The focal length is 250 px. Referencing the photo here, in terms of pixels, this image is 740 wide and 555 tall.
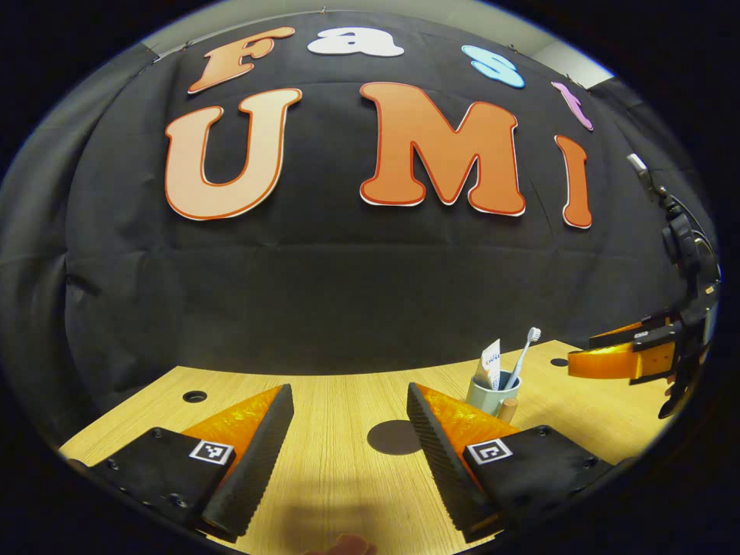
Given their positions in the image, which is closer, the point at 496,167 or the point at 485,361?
the point at 485,361

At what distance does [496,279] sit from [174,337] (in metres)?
0.800

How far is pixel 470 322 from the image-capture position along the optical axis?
55.4cm

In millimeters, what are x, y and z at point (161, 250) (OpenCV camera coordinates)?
(-467, -75, 407)

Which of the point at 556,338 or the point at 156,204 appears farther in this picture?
the point at 556,338

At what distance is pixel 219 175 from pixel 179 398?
0.559 meters

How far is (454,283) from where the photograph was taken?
514mm

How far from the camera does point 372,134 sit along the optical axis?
0.403 metres

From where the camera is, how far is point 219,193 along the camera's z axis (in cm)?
38.7

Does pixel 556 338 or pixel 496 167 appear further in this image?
pixel 556 338

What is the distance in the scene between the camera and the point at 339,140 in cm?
40.0

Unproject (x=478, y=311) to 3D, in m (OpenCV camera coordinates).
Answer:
(0.262, 0.092, 0.550)

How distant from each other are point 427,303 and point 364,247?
0.634ft

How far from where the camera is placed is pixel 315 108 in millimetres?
377

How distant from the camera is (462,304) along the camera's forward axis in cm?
53.4

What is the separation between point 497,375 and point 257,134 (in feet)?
2.117

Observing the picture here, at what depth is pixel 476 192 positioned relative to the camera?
0.459m
